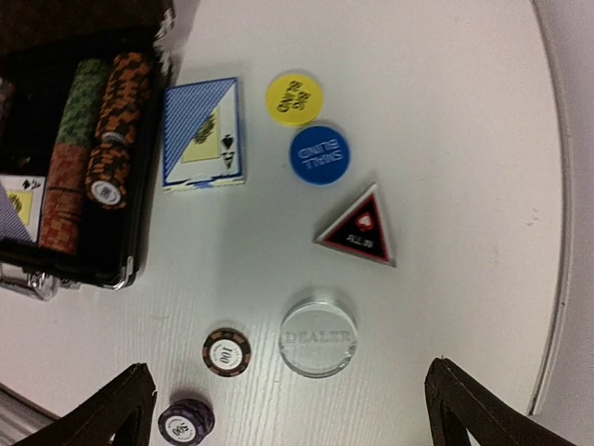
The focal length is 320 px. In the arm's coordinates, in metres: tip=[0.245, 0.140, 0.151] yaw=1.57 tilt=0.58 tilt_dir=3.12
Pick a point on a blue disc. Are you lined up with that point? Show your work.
Blue disc: pixel (320, 152)
Spot straight below the gripper: (287, 312)
Offset right in the image ≈ 0.030 m
Offset up in the image ≈ 0.128 m
Image right, in the arm's axes = (cos(yaw), sin(yaw)) = (cos(1.57), sin(1.57)) = (0.001, 1.000)
Image up, in the arm's axes = (-sin(yaw), cos(yaw)) = (-1.000, 0.001)
Move = offset right × image right + offset up × image up = 0.030 × (0.001, 1.000) + 0.128 × (-1.000, 0.001) = (-0.128, 0.030) m
Goal = tip + move = (0.245, 0.140) + (-0.128, 0.030) = (0.117, 0.170) m
Distance to move = √((-0.128)² + 0.030²) = 0.131 m
Lined up (within 0.02 m)? 0.131 ≥ 0.02, so no
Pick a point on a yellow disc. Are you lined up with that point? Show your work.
Yellow disc: pixel (293, 97)
Spot straight below the gripper: (287, 312)
Offset right in the image ≈ 0.010 m
Offset up in the image ≈ 0.180 m
Image right, in the arm's axes = (cos(yaw), sin(yaw)) = (cos(1.57), sin(1.57)) = (0.001, 1.000)
Image up, in the arm's axes = (-sin(yaw), cos(yaw)) = (-1.000, 0.001)
Move = offset right × image right + offset up × image up = 0.010 × (0.001, 1.000) + 0.180 × (-1.000, 0.001) = (-0.180, 0.010) m
Goal = tip + move = (0.245, 0.140) + (-0.180, 0.010) = (0.065, 0.150) m
Distance to move = √((-0.180)² + 0.010²) = 0.180 m
Lined up (within 0.02 m)? 0.180 ≥ 0.02, so no
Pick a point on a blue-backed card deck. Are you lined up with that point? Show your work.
Blue-backed card deck: pixel (202, 150)
Spot straight below the gripper: (287, 312)
Offset right in the image ≈ -0.063 m
Offset up in the image ≈ 0.127 m
Image right, in the arm's axes = (cos(yaw), sin(yaw)) = (cos(1.57), sin(1.57)) = (0.001, 1.000)
Image up, in the arm's axes = (-sin(yaw), cos(yaw)) = (-1.000, 0.001)
Move = offset right × image right + offset up × image up = -0.063 × (0.001, 1.000) + 0.127 × (-1.000, 0.001) = (-0.127, -0.063) m
Goal = tip + move = (0.245, 0.140) + (-0.127, -0.063) = (0.118, 0.077) m
Distance to move = √((-0.127)² + (-0.063)²) = 0.142 m
Lined up (within 0.02 m)? 0.142 ≥ 0.02, so no
